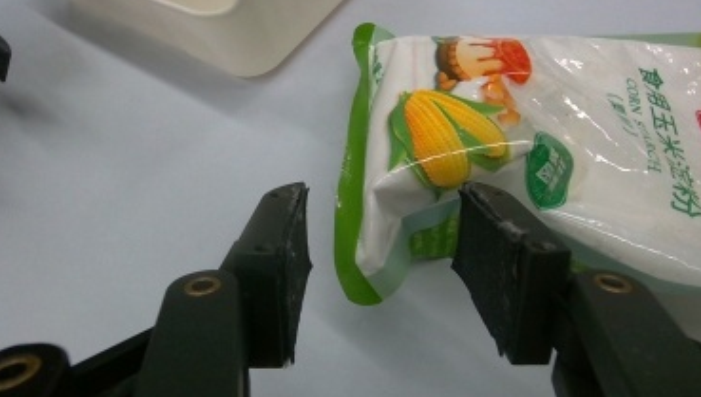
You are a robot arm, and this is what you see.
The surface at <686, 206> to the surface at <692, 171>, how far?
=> 0.018 m
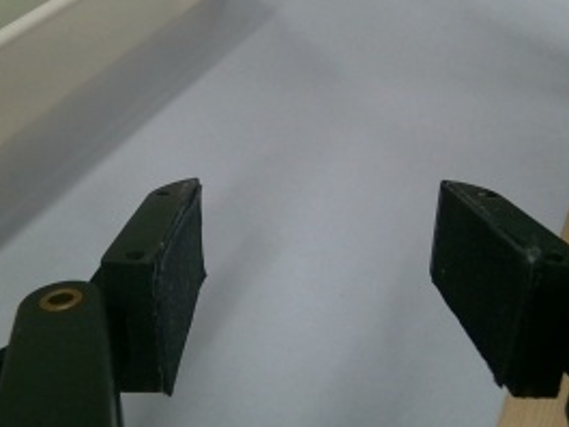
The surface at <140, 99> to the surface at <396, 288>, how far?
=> 0.115 m
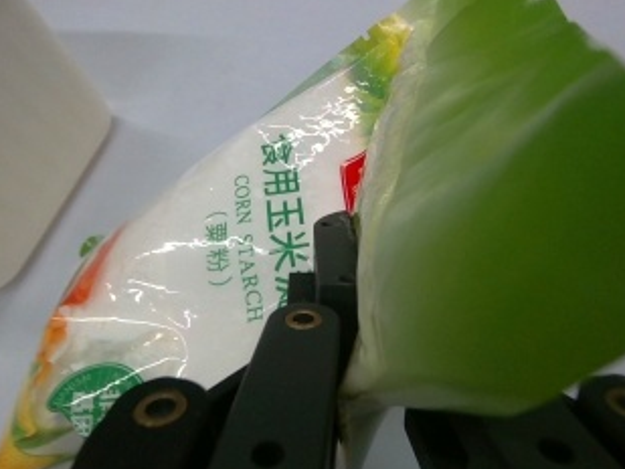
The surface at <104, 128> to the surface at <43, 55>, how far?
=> 0.054 m
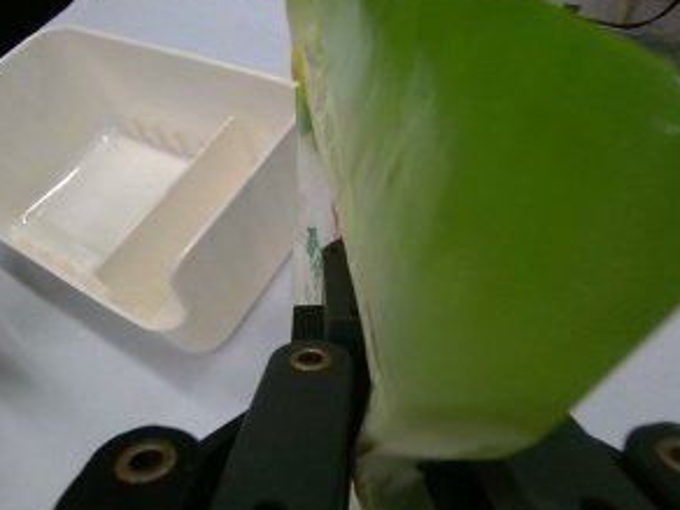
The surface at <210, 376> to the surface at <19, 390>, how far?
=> 0.127 m
